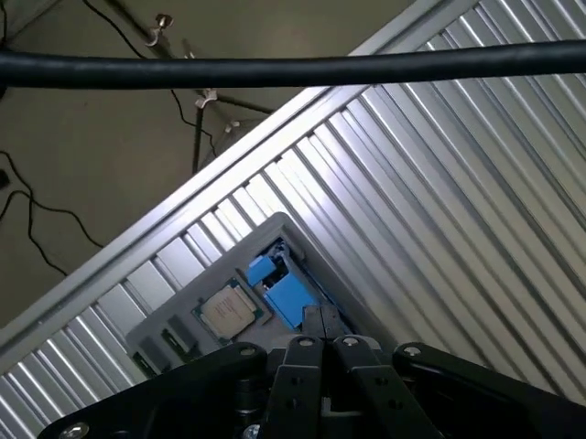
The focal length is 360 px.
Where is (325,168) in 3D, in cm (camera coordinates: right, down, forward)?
(3.2, -5.4, 35.6)

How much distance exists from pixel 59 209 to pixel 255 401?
1407 millimetres

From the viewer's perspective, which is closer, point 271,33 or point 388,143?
point 388,143

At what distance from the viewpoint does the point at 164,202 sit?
36.1cm

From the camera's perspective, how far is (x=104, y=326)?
0.37 metres

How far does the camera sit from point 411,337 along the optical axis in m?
0.36

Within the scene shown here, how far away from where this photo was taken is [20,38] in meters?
1.26

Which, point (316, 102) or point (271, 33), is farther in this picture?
point (271, 33)

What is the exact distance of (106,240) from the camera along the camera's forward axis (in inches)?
48.77

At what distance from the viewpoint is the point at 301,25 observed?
3.985ft

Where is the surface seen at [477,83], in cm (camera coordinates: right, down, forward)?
(18.2, -13.8, 35.1)

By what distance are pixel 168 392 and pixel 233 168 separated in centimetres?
29.1

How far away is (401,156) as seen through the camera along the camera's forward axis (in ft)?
1.16

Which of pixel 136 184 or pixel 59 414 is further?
pixel 136 184

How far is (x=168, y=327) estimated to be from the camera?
13.21 inches

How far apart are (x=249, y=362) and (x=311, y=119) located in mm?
292

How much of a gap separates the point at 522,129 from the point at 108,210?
1.24m

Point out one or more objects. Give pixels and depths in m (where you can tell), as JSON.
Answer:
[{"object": "small silver chip", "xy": [227, 312], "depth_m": 0.343}, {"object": "disk", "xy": [291, 294], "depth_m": 0.198}, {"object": "black cable", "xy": [293, 67]}]
